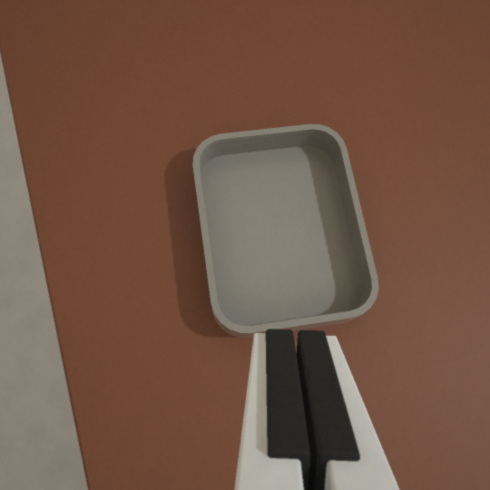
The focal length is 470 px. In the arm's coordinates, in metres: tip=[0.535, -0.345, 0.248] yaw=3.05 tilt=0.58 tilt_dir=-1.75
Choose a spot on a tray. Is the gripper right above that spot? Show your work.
Tray: pixel (282, 230)
Going straight down, the gripper lands at: (254, 382)
Gap right in the image ≈ 0.015 m
Gap up in the image ≈ 0.097 m
Image right, in the arm's axes = (cos(yaw), sin(yaw)) = (cos(3.05), sin(3.05)) = (-0.996, 0.091)
Image up, in the arm's axes = (-sin(yaw), cos(yaw)) = (-0.091, -0.996)
Move = gap right * image right + gap up * image up = 0.015 * (-0.996, 0.091) + 0.097 * (-0.091, -0.996) = (-0.024, -0.095) m
New position = tip + move = (0.535, -0.345) + (-0.024, -0.095) = (0.511, -0.440) m
Length of the move = sqrt((-0.024)^2 + (-0.095)^2) = 0.098 m
Lined up (within 0.02 m)? 0.098 >= 0.02, so no
